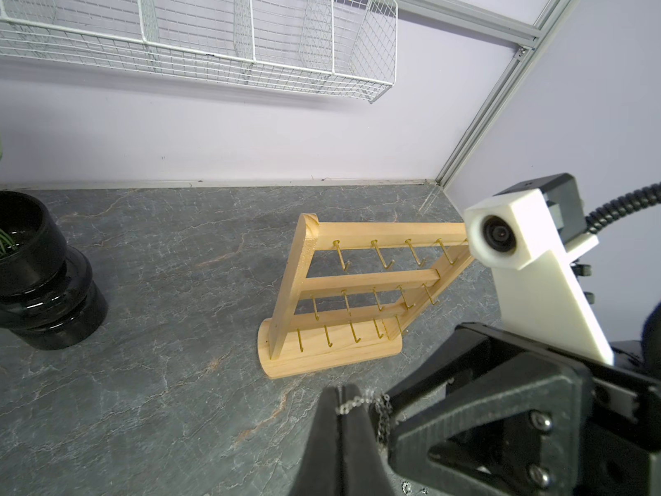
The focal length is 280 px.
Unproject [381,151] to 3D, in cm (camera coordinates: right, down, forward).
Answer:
(14.1, -24.8, 75.8)

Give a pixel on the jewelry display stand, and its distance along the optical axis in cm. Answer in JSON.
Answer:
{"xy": [362, 279], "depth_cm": 34.4}

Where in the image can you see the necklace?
(355, 402)

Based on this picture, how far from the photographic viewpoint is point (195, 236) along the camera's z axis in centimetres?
53.2

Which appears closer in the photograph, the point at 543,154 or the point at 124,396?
the point at 124,396

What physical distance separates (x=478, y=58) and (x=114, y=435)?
3.049ft

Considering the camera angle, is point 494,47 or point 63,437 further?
point 494,47

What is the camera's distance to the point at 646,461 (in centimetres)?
9.1

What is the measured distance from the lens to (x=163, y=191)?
0.576 meters

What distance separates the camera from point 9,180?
0.505 metres

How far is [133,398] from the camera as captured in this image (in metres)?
0.365

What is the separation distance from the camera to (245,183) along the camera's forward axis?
65.1 cm

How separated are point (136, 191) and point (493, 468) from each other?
0.662m

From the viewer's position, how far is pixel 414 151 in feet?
2.622

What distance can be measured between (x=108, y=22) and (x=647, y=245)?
0.973 meters

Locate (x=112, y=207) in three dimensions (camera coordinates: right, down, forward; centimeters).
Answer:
(-40.5, -7.1, 52.1)

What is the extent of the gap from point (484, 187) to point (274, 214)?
0.613 meters

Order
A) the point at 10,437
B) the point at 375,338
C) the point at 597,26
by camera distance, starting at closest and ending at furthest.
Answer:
the point at 10,437, the point at 375,338, the point at 597,26

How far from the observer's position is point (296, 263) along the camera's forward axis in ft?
0.876
